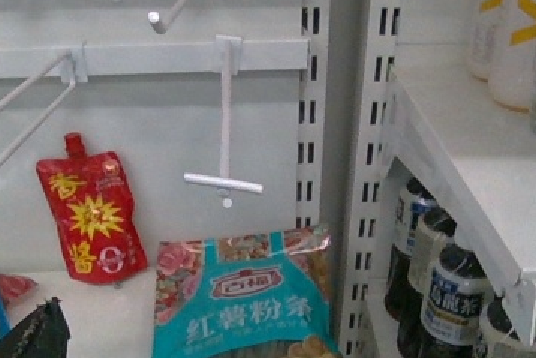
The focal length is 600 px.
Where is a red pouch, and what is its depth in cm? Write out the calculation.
Position in the image: (84, 186)
Opposite edges: (68, 134), (115, 281)
Span in the image = sqrt((115 - 68)**2 + (281 - 134)**2) = 154 px
Physical span ~ 17.5 cm
Distance from the camera = focal length * physical span / span in the image = 600 * 17.5 / 154 = 68.2 cm
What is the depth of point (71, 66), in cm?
55.9
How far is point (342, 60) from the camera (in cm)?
63.6
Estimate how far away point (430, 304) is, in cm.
54.7
